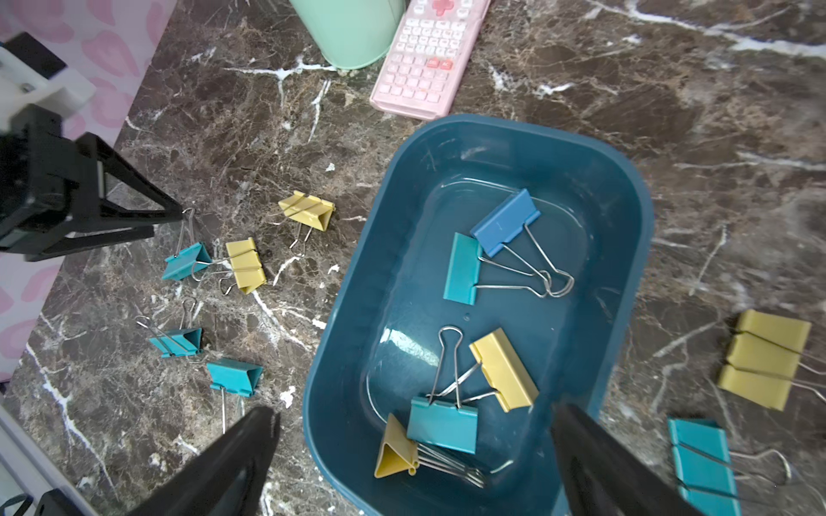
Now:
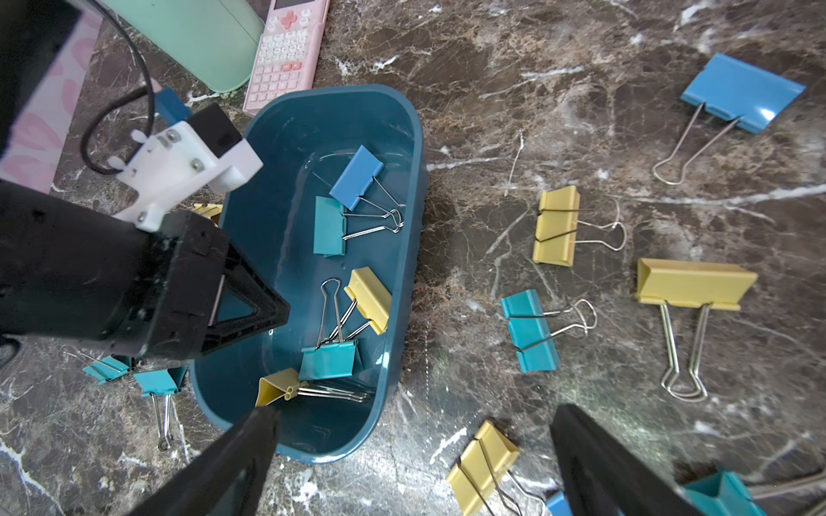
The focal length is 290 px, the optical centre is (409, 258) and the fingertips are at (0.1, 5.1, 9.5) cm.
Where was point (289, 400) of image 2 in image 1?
[412, 474]
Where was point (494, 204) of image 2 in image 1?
[673, 300]
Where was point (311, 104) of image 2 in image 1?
[486, 133]
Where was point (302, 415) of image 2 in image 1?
[418, 488]
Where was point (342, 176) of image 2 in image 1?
[494, 218]
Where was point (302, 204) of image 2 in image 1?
[428, 231]
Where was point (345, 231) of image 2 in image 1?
[478, 278]
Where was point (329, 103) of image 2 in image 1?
[513, 138]
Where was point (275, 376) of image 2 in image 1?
[393, 437]
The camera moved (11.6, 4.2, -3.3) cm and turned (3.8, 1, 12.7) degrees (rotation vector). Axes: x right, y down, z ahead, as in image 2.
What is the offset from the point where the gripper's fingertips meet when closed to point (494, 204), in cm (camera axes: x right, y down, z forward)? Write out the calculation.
Match in image 1: (673, 300)
Lens distortion: small
Corrected for the turn = (673, 300) rotated by (-3.8, -1, -12.7) degrees = (670, 261)
Parallax in x = 670 - 494 = 176 px
Pixels from centre = 670 - 409 = 261 px
Depth = (focal length · move right - pixels from centre · move ahead) / parallax = (290 · 11.6 - 261 · (-3.3)) / 176 = (3364 - (-861.3)) / 176 = 4225.3 / 176 = 24.0 cm
Right of the camera ≈ 7.0 cm
Down from the camera ≈ -4.2 cm
From the fingertips = (right, down, depth) - fingertips = (7.0, -4.2, 24.0) - (0.1, 5.1, 9.5) = (6.9, -9.3, 14.5) cm
Is that point where the fingertips would close? no
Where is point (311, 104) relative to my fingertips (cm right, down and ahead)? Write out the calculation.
Match in image 1: (486, 133)
Lens distortion: small
Corrected for the turn = (486, 133) rotated by (-3.8, -1, -12.7) degrees = (452, 143)
Parallax in x = 452 - 311 = 141 px
Pixels from centre = 452 - 409 = 43 px
Depth = (focal length · move right - pixels from centre · move ahead) / parallax = (290 · 11.6 - 43 · (-3.3)) / 141 = (3364 - (-141.9)) / 141 = 3505.9 / 141 = 24.9 cm
Right of the camera ≈ -8.4 cm
Down from the camera ≈ -12.3 cm
From the fingertips = (right, down, depth) - fingertips = (-8.4, -12.3, 24.9) - (0.1, 5.1, 9.5) = (-8.5, -17.4, 15.4) cm
Is that point where the fingertips would close? no
